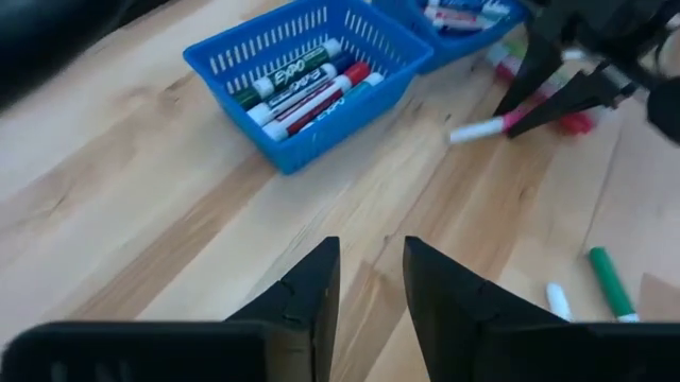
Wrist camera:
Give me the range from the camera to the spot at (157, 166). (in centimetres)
approximately 25.9 centimetres

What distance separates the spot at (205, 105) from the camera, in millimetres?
approximately 292 millimetres

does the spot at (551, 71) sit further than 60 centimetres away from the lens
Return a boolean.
false

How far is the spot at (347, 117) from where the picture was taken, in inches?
approximately 9.8 inches

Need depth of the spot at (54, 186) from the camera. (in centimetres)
approximately 24.4 centimetres

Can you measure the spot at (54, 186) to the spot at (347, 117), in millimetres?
approximately 216 millimetres

